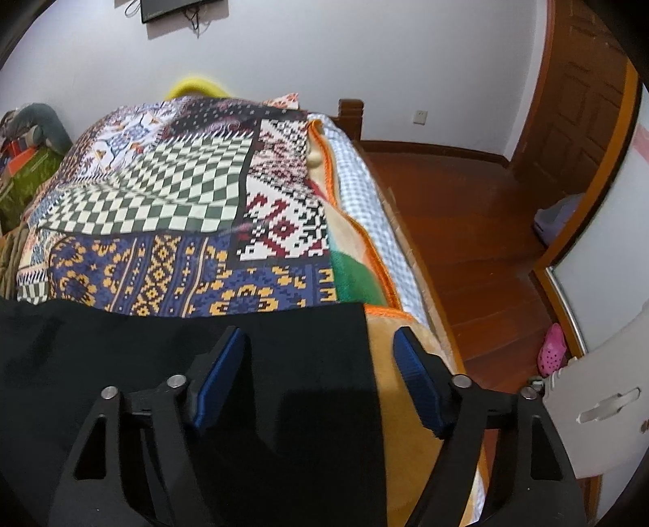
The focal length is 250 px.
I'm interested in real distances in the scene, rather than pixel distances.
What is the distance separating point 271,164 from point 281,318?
0.205 metres

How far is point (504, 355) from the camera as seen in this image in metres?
0.644

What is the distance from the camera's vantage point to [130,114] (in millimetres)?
398

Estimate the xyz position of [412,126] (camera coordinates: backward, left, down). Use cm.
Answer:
(-127.1, -58.4, -87.1)

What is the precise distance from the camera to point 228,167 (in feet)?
0.880

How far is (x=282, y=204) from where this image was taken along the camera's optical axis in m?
0.228

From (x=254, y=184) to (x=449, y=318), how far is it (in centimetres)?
76.1

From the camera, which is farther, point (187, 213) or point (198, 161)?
point (198, 161)

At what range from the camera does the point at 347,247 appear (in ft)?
0.686

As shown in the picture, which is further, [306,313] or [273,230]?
[273,230]

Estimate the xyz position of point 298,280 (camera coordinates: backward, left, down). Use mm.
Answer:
(-175, 13, 8)

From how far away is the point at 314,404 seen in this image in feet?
0.374

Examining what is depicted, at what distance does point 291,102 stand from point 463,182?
44.99 inches

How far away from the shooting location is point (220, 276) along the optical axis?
0.181m

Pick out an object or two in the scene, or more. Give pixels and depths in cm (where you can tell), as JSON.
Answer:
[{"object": "wooden floor", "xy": [466, 243], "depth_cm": 94.7}, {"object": "orange blanket", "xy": [401, 405], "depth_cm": 12.4}, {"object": "pink shoe", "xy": [551, 354]}, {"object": "black pants", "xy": [162, 349]}]

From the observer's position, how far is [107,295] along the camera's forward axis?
6.04 inches

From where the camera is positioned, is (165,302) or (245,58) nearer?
(165,302)

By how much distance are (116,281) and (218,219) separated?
0.373 ft
